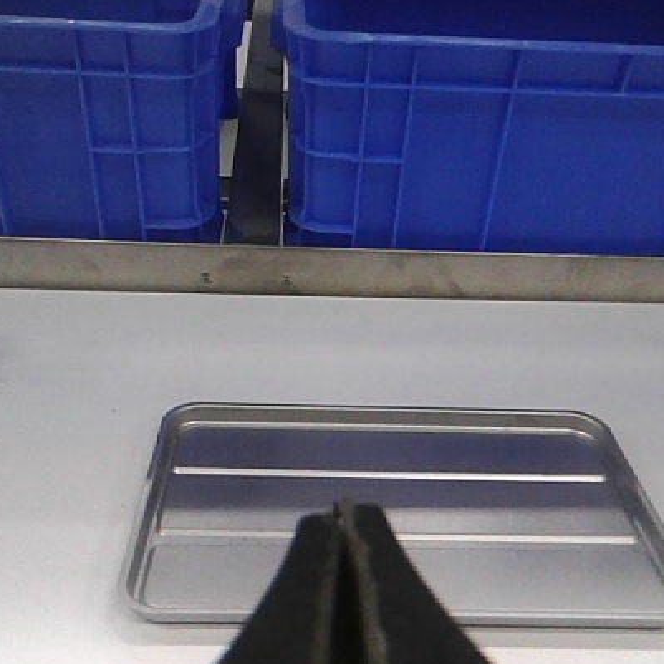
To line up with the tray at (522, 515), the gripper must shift right.
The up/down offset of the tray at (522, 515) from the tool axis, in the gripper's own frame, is 13.9cm down.
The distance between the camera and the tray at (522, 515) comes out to 38.8cm.
